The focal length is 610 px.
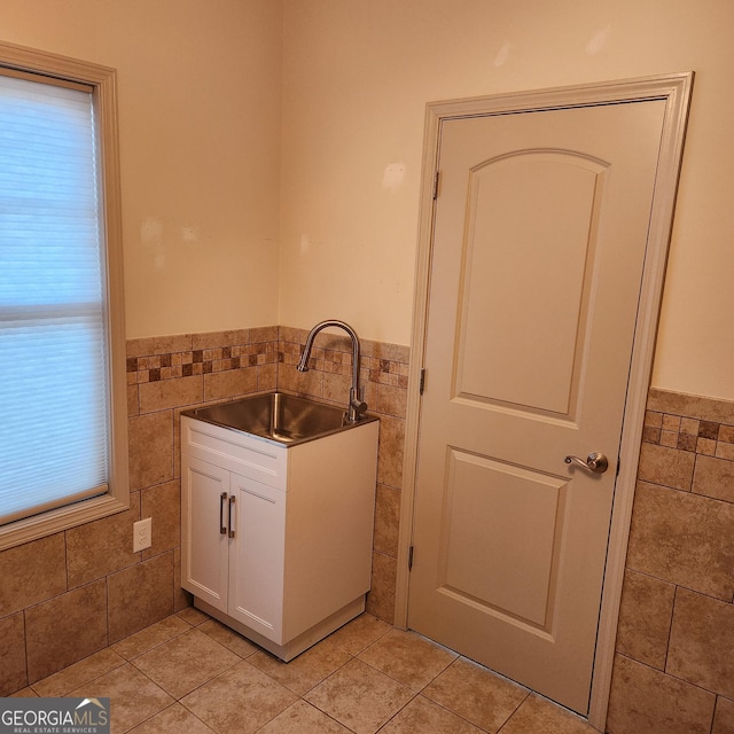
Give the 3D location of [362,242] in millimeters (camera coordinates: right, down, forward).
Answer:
(-17, -521, 2574)

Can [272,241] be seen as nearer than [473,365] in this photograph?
No

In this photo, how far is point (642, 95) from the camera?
1.83m

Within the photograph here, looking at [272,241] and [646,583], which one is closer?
[646,583]

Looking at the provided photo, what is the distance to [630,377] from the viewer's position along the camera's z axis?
1.94 metres

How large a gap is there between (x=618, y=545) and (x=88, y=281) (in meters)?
2.04

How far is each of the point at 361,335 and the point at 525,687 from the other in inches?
59.4

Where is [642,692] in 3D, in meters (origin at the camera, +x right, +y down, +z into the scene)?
(0.91, 1.07, 2.03)

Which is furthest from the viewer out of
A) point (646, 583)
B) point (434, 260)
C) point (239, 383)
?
point (239, 383)

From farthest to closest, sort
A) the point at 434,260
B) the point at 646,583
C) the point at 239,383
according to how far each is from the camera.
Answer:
the point at 239,383, the point at 434,260, the point at 646,583

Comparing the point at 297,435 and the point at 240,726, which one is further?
the point at 297,435

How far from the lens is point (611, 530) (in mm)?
2035

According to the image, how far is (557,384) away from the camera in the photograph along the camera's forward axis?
2.10 m

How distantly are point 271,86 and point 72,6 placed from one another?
88cm

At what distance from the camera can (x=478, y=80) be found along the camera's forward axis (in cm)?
217

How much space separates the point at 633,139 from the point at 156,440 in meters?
2.03

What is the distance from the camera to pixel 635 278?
1899mm

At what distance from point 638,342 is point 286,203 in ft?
5.46

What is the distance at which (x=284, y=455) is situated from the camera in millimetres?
2207

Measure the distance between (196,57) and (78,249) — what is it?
0.89 m

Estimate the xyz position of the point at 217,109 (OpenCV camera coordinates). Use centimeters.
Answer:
(-61, -105, 250)

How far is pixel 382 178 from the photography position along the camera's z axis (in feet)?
8.13

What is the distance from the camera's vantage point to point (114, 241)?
2227 mm
